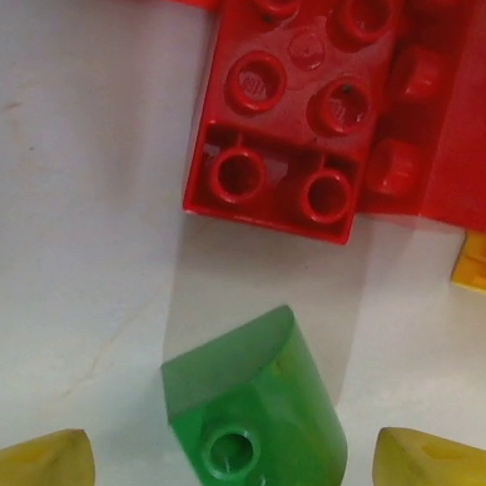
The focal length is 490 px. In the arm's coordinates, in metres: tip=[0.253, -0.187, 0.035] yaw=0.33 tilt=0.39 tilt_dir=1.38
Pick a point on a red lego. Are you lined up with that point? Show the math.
Red lego: at (292, 105)
Spot straight below the gripper: (233, 454)
Gap right in the image ≈ 0.010 m
Gap up in the image ≈ 0.064 m
Image right, in the arm's axes = (cos(yaw), sin(yaw)) = (cos(0.33), sin(0.33)) = (0.946, 0.324)
Image up, in the arm's axes = (-sin(yaw), cos(yaw)) = (-0.324, 0.946)
Move = gap right · image right + gap up · image up = 0.010 · (0.946, 0.324) + 0.064 · (-0.324, 0.946) = (-0.011, 0.064) m
Goal = tip + move = (0.253, -0.187) + (-0.011, 0.064) = (0.242, -0.123) m
Distance to move = √((-0.011)² + 0.064²) = 0.065 m
Lined up (within 0.02 m)? 0.065 ≥ 0.02, so no
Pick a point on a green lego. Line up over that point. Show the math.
Green lego: at (253, 418)
Spot straight below the gripper: (233, 454)
Gap right in the image ≈ 0.001 m
Gap up in the image ≈ 0.012 m
Image right, in the arm's axes = (cos(yaw), sin(yaw)) = (cos(0.33), sin(0.33)) = (0.946, 0.324)
Image up, in the arm's axes = (-sin(yaw), cos(yaw)) = (-0.324, 0.946)
Move = gap right · image right + gap up · image up = 0.001 · (0.946, 0.324) + 0.012 · (-0.324, 0.946) = (-0.003, 0.012) m
Goal = tip + move = (0.253, -0.187) + (-0.003, 0.012) = (0.250, -0.175) m
Distance to move = √((-0.003)² + 0.012²) = 0.012 m
Lined up to begin with (within 0.02 m)? 0.012 < 0.02, so yes
